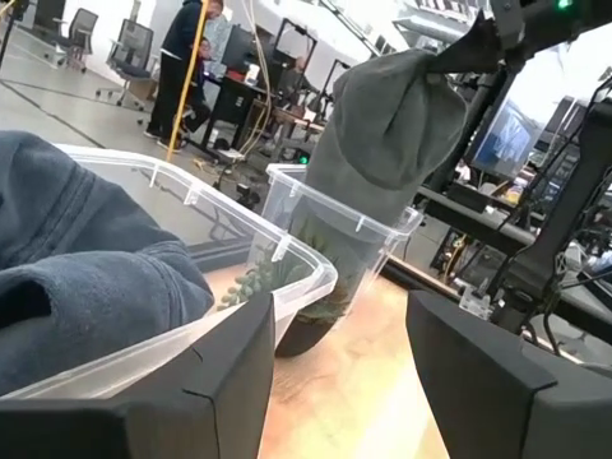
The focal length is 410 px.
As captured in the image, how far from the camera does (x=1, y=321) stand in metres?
0.11

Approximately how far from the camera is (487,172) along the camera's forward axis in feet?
4.32

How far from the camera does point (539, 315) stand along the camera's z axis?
30.45 inches

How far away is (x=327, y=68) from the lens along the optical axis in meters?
5.48

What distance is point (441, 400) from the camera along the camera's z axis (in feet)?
0.28

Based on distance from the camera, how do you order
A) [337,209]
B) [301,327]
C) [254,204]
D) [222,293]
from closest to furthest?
[222,293] → [301,327] → [337,209] → [254,204]

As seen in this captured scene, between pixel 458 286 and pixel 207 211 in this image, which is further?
pixel 458 286

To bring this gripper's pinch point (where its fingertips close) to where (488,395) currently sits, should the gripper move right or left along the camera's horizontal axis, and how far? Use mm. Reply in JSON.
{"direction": "right", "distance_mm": 22}

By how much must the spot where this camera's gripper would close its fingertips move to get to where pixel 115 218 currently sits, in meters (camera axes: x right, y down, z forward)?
(-0.110, -0.026, 0.109)

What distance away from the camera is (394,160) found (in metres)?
0.45

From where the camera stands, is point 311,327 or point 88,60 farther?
point 88,60

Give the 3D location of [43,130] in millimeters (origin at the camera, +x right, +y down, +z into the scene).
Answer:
(-2235, -843, 3464)

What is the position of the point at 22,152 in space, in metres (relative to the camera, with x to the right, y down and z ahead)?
(-0.129, -0.035, 0.184)

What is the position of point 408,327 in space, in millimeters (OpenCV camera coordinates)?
(26, 25, 106)

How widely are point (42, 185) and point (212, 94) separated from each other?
513.9 cm

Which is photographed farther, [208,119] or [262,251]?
[208,119]

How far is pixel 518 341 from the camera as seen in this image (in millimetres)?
75

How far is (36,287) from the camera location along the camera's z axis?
4.34 inches

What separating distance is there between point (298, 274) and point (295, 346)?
156 mm

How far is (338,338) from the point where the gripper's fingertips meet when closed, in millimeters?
403

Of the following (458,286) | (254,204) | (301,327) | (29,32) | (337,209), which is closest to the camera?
(301,327)

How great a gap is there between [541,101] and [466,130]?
396mm

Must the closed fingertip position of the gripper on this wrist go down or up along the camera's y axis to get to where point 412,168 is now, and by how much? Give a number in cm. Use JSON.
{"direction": "up", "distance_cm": 8.7}

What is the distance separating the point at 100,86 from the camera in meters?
5.18

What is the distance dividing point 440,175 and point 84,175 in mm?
1182

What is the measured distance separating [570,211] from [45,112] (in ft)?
14.59

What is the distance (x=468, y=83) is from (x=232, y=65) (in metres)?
4.04
